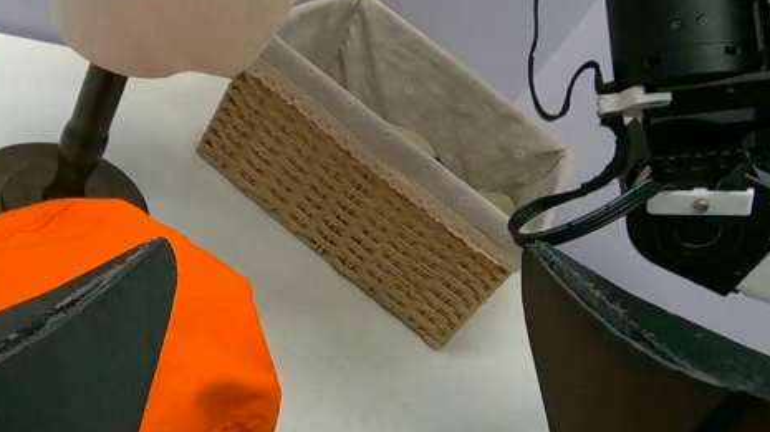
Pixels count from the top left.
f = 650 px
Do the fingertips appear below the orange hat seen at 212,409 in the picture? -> no
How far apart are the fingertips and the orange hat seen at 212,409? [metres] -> 0.153
